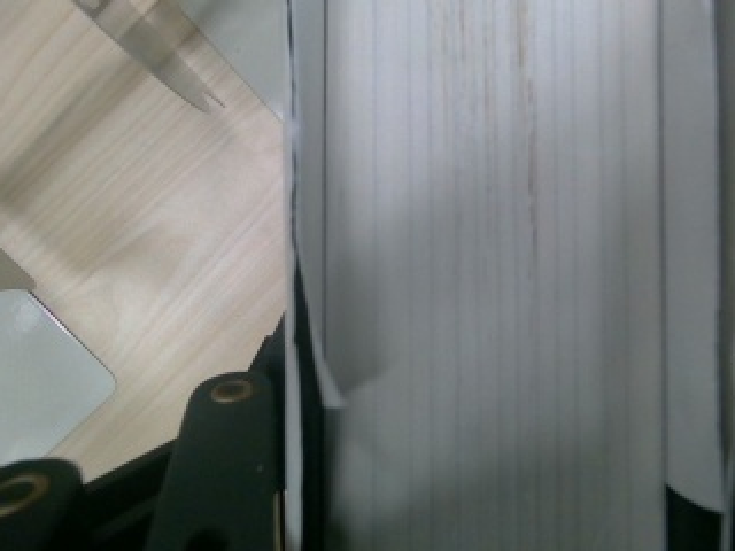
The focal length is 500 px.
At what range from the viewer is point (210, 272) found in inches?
11.47

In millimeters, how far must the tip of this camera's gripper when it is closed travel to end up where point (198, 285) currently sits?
211

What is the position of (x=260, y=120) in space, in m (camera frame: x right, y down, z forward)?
(-0.060, -0.087, 0.282)

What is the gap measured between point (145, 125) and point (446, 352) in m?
0.27

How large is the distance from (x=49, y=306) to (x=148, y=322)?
5.6cm

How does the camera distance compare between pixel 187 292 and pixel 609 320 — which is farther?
pixel 187 292

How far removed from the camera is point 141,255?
0.951ft

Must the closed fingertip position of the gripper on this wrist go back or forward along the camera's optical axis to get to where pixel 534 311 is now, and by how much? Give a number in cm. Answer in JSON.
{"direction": "back", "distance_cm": 5.1}

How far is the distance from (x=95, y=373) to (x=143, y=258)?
0.242 ft

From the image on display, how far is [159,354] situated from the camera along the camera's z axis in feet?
0.97

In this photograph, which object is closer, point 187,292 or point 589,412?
point 589,412

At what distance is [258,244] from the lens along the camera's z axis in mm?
290

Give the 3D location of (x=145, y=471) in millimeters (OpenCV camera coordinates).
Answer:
(-29, 26, 66)

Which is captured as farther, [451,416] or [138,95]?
[138,95]

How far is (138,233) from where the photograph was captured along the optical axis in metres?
0.29

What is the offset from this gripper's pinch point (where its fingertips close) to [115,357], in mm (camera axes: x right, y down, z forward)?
(-161, 40, 183)

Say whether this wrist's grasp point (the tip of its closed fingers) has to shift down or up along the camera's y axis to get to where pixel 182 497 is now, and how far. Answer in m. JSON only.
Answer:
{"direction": "down", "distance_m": 0.017}

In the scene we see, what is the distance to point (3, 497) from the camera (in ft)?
0.19

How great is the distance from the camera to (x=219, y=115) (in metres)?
0.28

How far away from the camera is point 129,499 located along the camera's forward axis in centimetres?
6.5

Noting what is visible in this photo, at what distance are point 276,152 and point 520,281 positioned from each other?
243mm

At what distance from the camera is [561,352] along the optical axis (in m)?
0.06

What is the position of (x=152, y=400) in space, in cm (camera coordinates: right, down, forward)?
(-12.6, 7.4, 29.9)

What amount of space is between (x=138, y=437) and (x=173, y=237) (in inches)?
4.77
